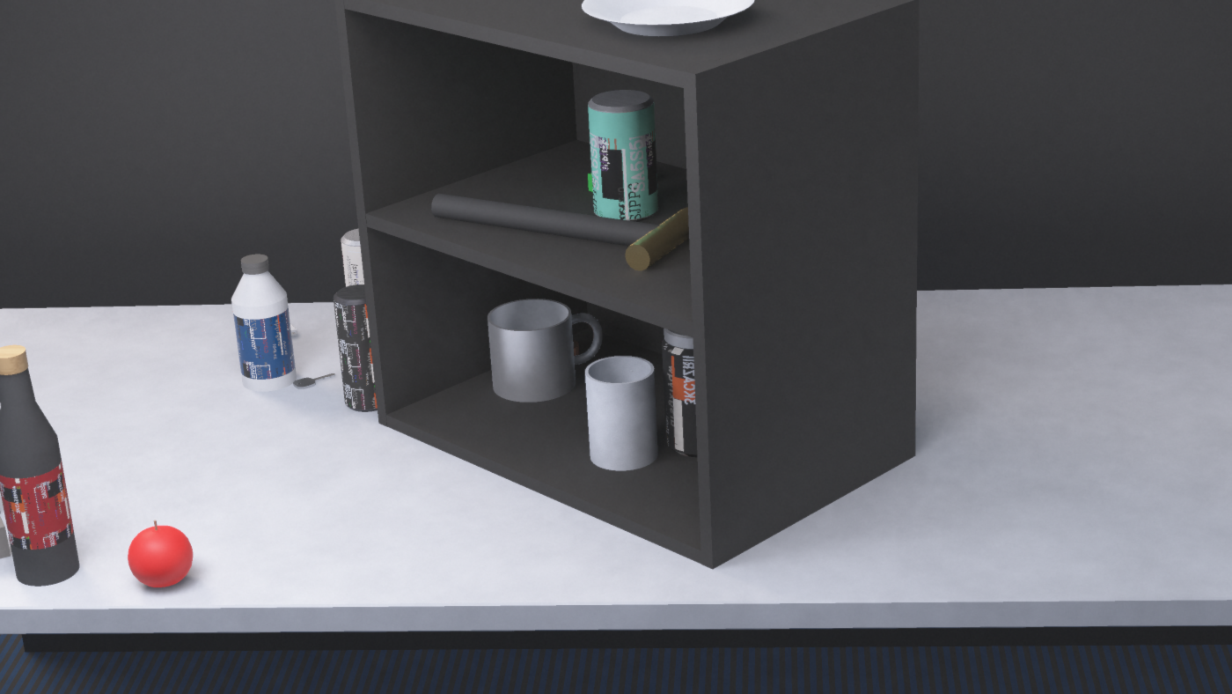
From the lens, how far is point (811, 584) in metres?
1.939

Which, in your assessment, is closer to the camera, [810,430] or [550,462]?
[810,430]

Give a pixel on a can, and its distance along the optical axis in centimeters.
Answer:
(623, 155), 209.7 centimeters

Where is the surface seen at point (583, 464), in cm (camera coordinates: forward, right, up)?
(215.4, -3.3, -12.0)

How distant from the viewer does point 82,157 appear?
2796mm

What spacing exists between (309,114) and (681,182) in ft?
2.326

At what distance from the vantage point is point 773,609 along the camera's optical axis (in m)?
1.917

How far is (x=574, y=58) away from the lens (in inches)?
74.25

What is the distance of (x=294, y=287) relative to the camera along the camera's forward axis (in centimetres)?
285.1

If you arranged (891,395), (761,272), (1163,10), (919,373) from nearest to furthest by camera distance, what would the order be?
(761,272), (891,395), (919,373), (1163,10)

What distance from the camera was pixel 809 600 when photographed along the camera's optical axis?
191.3 centimetres

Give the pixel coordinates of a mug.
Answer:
[536, 349]

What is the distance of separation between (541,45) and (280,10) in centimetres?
87.8

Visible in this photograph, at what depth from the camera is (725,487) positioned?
1.955m

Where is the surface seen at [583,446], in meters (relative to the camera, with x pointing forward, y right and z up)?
(2.191, -0.033, -0.104)

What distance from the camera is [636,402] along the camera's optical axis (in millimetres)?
2111

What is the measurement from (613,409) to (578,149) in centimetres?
37.8

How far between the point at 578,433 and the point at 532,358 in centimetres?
11.0

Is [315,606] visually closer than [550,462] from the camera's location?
Yes
